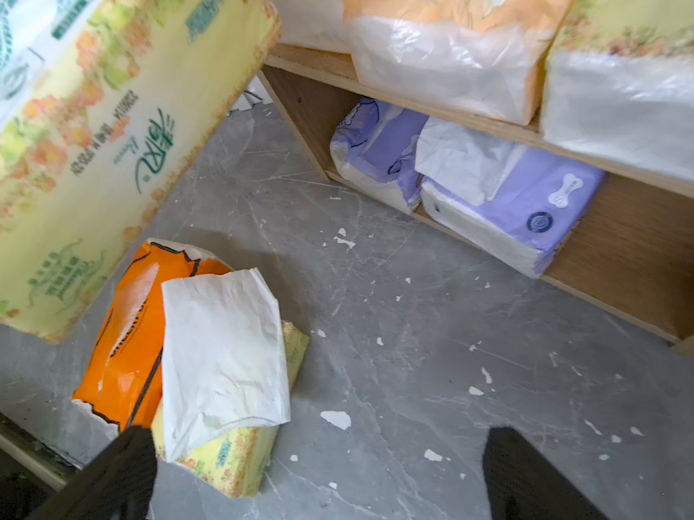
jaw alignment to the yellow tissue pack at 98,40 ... 5.8 cm left; 8.2 cm up
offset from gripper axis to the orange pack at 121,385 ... 15.9 cm left; 16.4 cm down
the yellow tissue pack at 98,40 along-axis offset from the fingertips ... 5.0 cm
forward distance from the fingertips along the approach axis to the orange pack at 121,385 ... 16.6 cm
